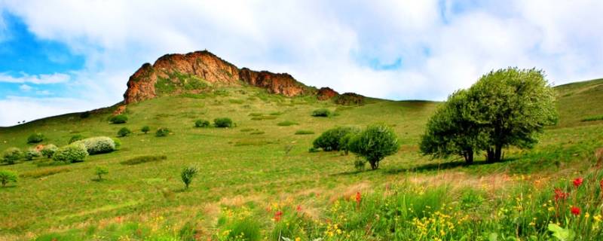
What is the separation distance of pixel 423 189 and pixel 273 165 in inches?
1501

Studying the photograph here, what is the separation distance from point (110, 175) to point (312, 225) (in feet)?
144

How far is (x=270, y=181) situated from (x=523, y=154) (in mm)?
23719

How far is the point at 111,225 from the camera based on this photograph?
14062 millimetres

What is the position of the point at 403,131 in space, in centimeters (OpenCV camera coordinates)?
(2222, 238, 7050)

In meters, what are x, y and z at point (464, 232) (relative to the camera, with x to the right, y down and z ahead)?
(2.67, 1.83, 5.31)

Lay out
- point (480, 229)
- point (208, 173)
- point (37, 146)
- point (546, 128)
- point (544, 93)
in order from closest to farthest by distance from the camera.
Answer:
point (480, 229) < point (544, 93) < point (208, 173) < point (546, 128) < point (37, 146)

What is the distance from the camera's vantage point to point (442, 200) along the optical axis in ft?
22.1

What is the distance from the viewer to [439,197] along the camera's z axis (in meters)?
6.74

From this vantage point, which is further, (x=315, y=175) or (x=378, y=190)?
(x=315, y=175)

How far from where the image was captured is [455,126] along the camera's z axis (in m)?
27.4

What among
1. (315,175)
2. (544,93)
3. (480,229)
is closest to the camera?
(480,229)

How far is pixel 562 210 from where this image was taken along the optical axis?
199 inches

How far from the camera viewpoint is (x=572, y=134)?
128ft

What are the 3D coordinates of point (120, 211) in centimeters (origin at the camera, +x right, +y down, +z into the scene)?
(-1407, 708, 2527)

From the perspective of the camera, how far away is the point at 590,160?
1677 centimetres

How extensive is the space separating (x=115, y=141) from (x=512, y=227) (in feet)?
251

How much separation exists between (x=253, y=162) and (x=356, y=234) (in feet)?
143

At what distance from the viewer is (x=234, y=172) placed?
41125mm

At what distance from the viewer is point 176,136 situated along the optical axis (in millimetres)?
79562

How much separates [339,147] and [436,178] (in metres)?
44.1

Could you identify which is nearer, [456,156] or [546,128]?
[456,156]

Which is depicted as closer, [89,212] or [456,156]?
[89,212]
